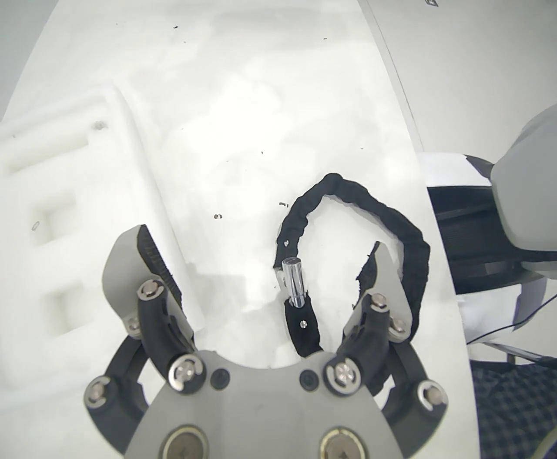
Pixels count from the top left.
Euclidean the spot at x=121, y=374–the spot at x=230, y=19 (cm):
50.7
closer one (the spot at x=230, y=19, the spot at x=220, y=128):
spot at x=220, y=128
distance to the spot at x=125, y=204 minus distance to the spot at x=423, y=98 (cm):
-102.0
